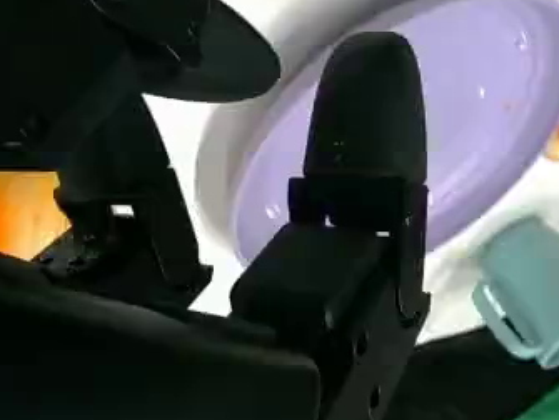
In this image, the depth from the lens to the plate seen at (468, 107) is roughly 34.0 cm.
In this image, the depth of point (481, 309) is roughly 48.4 cm.
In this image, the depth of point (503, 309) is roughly 47.9 cm.
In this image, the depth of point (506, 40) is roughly 30.9 cm.
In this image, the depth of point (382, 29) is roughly 24.1 cm.
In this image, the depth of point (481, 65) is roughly 31.8 cm.
